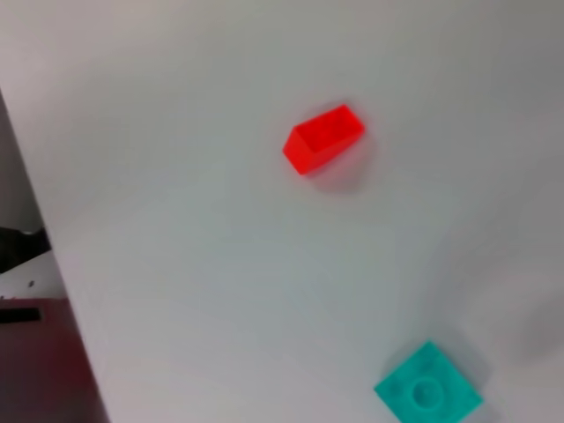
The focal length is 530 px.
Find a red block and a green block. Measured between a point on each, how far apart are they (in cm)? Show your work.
Red block: at (320, 138), depth ≈ 23.6 cm
Green block: at (426, 391), depth ≈ 22.1 cm
Difference in the image plane ≈ 11.5 cm
Depth difference = 23.6 − 22.1 = 1.5 cm
Straight-line distance = √(difference in the image plane² + depth difference²) = √(11.5² + 1.5²) = 11.6 cm
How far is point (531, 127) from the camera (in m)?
0.24
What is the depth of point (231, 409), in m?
0.24
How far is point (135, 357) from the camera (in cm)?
25.3
